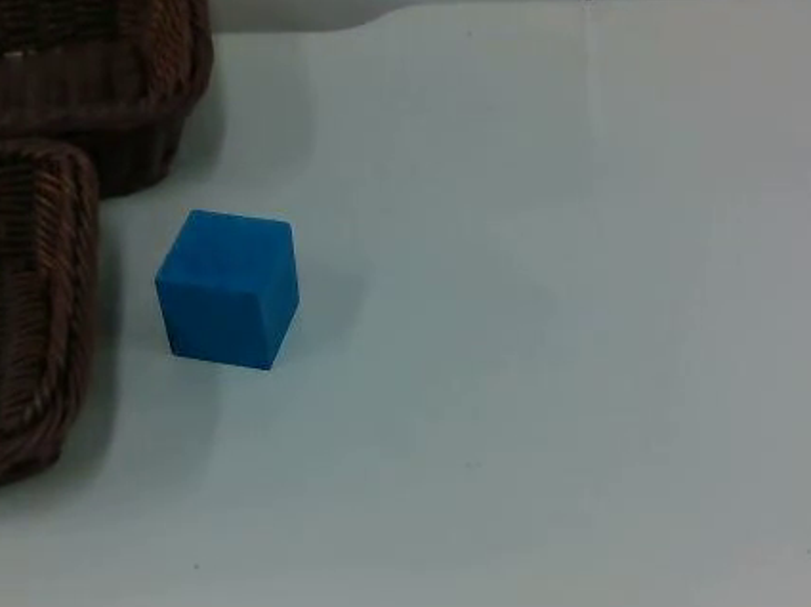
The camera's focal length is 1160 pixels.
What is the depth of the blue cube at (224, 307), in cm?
53.2
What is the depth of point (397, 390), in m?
0.525
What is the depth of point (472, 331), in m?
0.545
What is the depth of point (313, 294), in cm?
56.9
